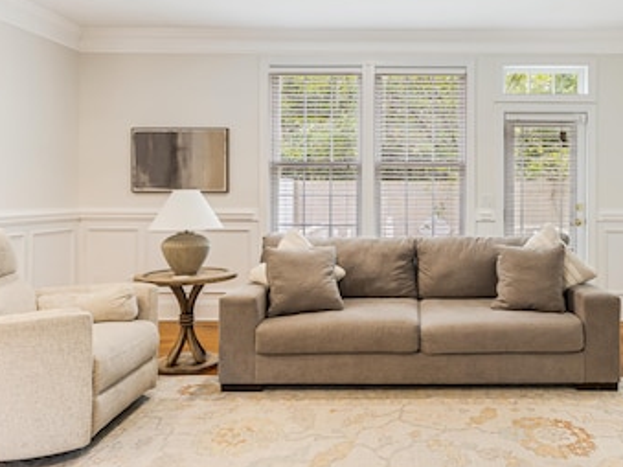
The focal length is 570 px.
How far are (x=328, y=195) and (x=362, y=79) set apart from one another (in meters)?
1.11

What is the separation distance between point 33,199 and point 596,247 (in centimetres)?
477

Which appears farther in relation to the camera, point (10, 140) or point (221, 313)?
point (10, 140)

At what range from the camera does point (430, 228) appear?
203 inches

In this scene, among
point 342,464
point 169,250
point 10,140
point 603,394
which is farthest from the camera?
point 10,140

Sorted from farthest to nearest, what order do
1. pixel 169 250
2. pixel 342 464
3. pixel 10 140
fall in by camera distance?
pixel 10 140 → pixel 169 250 → pixel 342 464

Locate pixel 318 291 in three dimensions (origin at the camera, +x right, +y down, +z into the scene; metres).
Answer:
(0.07, 0.35, 3.58)

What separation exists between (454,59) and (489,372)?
9.64 feet

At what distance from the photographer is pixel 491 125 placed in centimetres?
492

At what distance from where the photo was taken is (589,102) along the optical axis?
4732 millimetres

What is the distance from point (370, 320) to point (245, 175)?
8.04 ft

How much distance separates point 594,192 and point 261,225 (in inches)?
120

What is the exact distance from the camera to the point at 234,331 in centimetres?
353

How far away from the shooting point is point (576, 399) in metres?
3.07

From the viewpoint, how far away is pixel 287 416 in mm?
3148

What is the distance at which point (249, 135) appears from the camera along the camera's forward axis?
5355 mm

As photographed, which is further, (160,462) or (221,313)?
(221,313)

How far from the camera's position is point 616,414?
2.85 metres

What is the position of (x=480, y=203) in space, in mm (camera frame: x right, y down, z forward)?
(1537, -273, 4982)

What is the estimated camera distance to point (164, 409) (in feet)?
11.1

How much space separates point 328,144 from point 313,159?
19 cm

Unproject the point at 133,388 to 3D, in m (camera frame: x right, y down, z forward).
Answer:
(-0.88, 0.79, 3.24)

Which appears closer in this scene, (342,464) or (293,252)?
(342,464)
